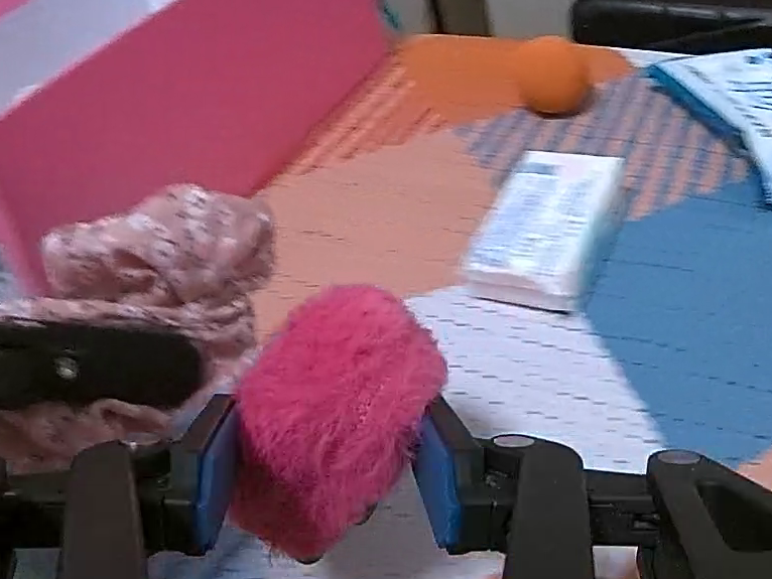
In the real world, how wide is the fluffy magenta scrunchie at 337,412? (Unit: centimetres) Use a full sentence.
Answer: Measured across, the fluffy magenta scrunchie at 337,412 comes to 3.5cm.
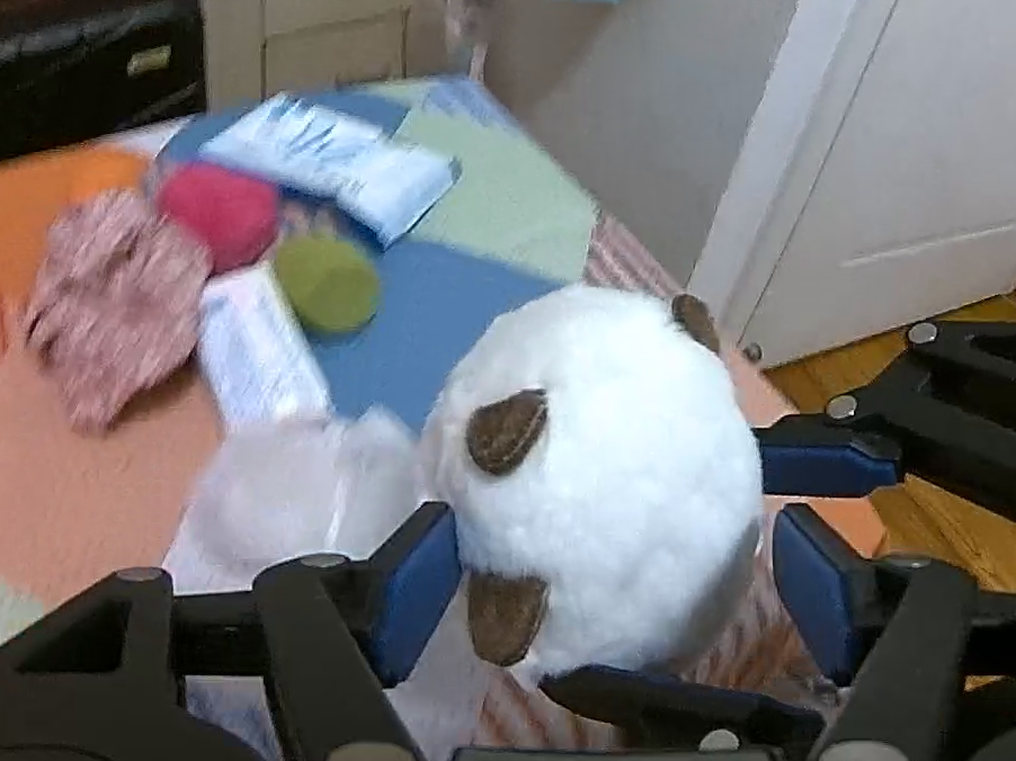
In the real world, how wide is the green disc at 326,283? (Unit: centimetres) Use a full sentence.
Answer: Measured across, the green disc at 326,283 comes to 4.0cm.
